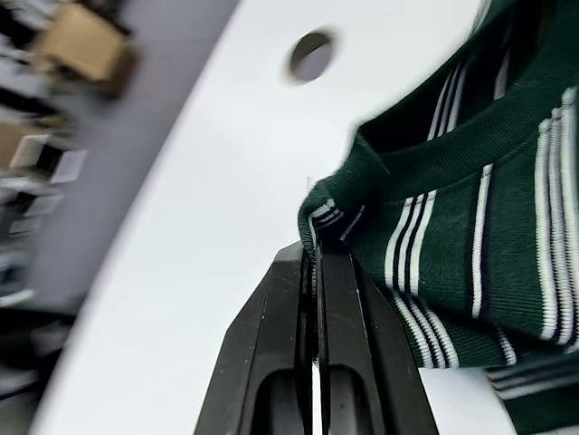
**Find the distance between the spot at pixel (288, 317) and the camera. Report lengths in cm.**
Close to 6.2 cm.

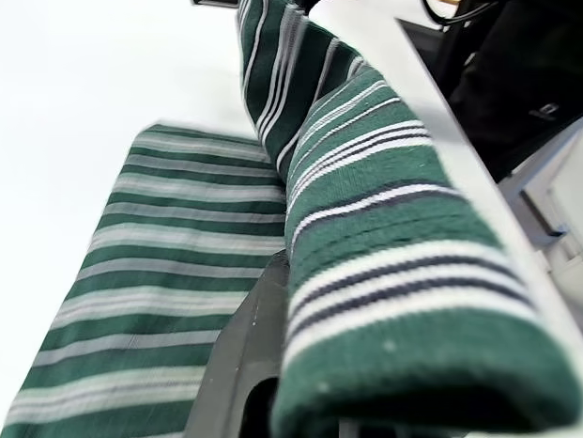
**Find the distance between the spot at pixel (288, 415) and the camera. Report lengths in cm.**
Close to 4.7 cm.

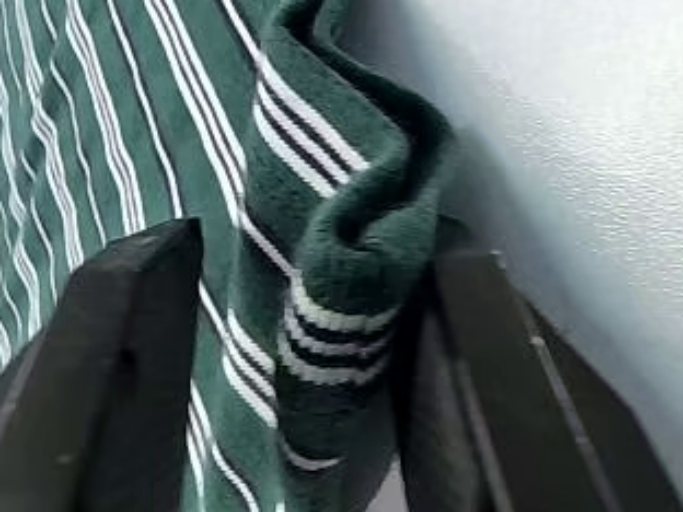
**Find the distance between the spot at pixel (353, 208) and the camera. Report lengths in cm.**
Close to 7.8 cm.

